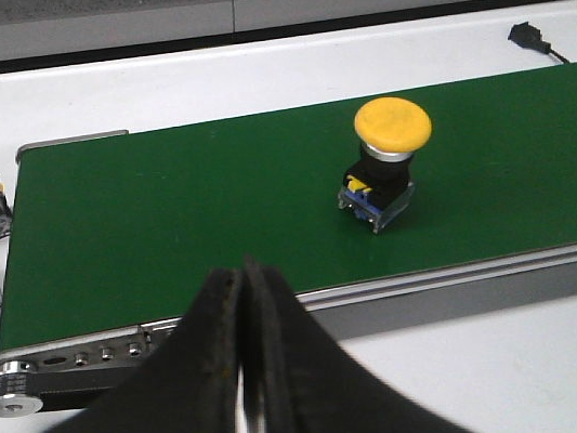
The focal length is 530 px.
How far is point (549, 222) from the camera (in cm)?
32.0
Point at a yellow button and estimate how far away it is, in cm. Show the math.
Position in the image: (391, 123)
Edges: (354, 125), (430, 125)
Apparent span = 430 - 354 = 76 px
Physical span ≈ 3.7 cm
Depth = focal length · physical span / apparent span = 530 · 3.7 / 76 = 25.8 cm
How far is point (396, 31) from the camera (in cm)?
56.7
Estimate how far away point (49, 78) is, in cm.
53.7
